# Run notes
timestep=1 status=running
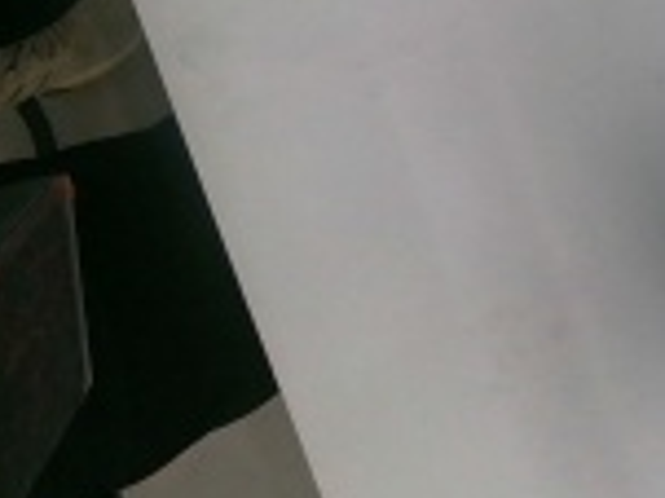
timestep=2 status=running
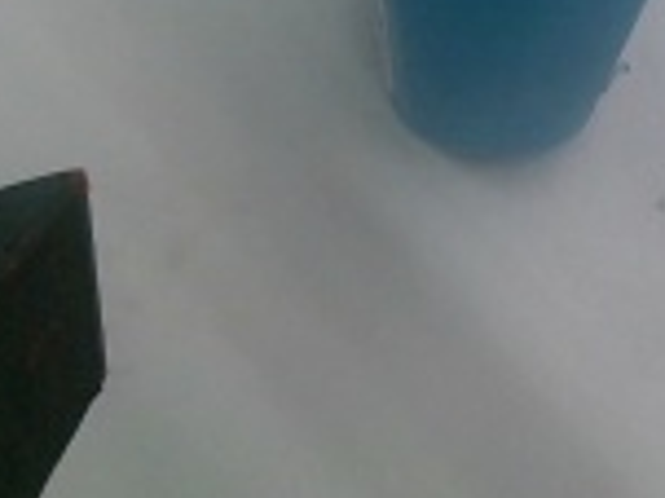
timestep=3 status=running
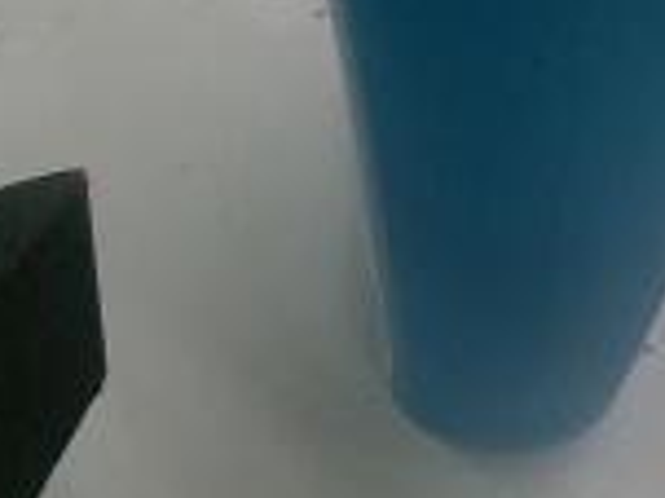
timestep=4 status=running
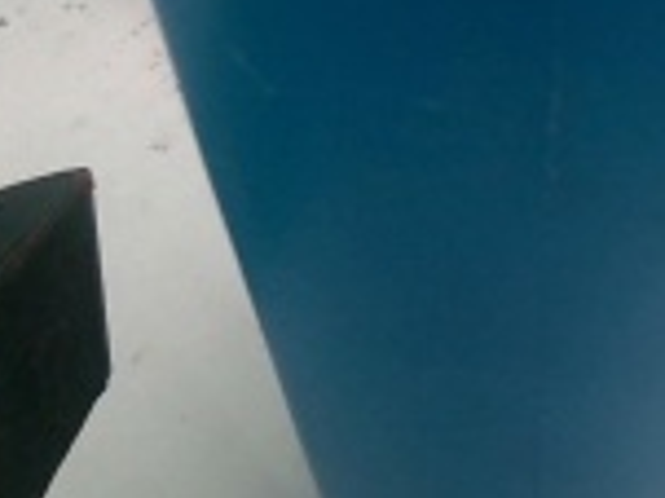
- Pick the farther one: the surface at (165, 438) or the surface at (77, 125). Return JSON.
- {"answer": "surface at (77, 125)"}
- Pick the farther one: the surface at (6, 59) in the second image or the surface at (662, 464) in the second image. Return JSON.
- {"answer": "surface at (6, 59) in the second image"}
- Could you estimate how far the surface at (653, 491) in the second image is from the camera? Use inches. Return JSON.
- {"answer_in": 8.8}
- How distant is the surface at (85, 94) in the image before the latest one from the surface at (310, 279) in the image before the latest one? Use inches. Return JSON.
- {"answer_in": 3.5}
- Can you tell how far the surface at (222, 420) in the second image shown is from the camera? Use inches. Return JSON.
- {"answer_in": 9.4}
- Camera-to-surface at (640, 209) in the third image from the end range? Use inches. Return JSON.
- {"answer_in": 9.2}
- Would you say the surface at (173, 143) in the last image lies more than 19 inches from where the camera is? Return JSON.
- {"answer": false}
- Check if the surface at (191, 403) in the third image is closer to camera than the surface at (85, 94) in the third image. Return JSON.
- {"answer": true}
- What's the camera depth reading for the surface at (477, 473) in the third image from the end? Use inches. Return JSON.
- {"answer_in": 9.0}
